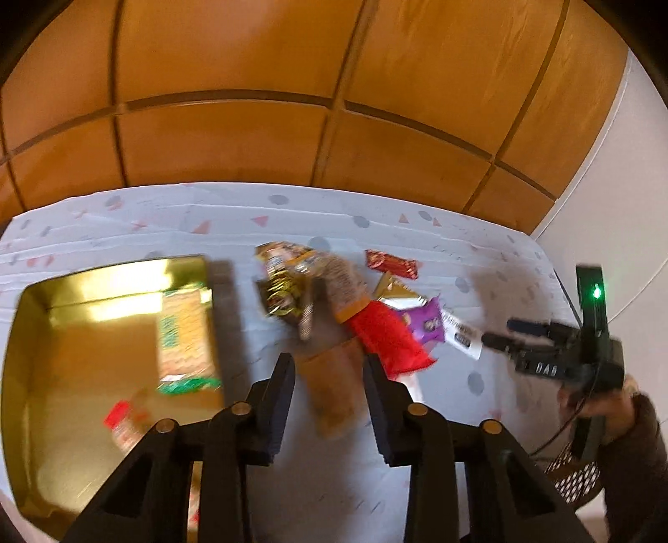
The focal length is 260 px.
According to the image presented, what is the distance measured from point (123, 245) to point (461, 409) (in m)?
0.481

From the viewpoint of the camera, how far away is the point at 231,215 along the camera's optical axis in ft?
1.112

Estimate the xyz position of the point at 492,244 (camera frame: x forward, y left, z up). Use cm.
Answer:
(49.5, -37.3, 10.7)

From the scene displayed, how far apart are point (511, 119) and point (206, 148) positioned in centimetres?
60.3

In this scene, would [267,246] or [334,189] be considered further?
[334,189]

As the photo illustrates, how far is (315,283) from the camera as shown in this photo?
27.1 cm

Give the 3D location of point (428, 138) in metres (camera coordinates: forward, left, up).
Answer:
(0.396, -0.189, 0.287)

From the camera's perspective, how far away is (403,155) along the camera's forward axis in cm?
42.5

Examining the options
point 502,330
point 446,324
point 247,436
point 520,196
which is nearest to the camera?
point 247,436

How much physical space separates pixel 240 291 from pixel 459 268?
351mm

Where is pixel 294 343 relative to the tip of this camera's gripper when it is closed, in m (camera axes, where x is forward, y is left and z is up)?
(0.122, 0.034, -0.018)

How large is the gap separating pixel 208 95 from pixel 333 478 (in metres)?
0.509

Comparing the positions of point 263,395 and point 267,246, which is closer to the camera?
point 263,395

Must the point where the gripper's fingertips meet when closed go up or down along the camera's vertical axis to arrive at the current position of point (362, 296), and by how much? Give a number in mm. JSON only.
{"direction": "up", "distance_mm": 29}

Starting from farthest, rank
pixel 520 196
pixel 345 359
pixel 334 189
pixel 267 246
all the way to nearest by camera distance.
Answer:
pixel 520 196 > pixel 334 189 > pixel 267 246 > pixel 345 359

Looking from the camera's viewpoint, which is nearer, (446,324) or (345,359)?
(345,359)

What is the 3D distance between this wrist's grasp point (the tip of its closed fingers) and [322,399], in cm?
9.7

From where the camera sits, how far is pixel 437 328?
10.92 inches

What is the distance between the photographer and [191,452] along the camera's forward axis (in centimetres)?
6.0

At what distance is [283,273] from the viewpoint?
0.848ft

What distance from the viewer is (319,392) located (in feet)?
0.686

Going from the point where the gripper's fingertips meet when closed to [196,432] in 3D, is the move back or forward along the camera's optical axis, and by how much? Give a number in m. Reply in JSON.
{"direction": "back", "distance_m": 0.066}

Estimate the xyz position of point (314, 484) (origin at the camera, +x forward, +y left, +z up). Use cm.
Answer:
(17.3, 1.3, -16.4)

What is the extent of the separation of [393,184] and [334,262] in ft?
1.000

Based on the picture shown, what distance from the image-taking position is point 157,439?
5.6 cm

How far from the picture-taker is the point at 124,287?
8.56 inches

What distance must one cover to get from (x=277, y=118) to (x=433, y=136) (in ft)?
0.941
